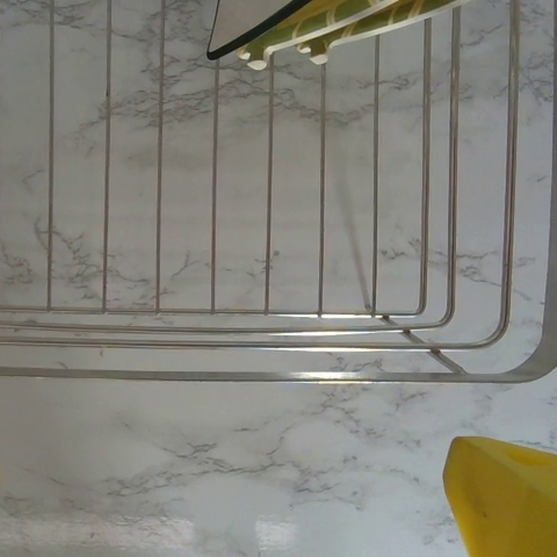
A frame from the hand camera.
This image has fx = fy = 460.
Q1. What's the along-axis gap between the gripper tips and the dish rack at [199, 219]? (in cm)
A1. ~19.7 cm

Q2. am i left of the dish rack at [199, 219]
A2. no

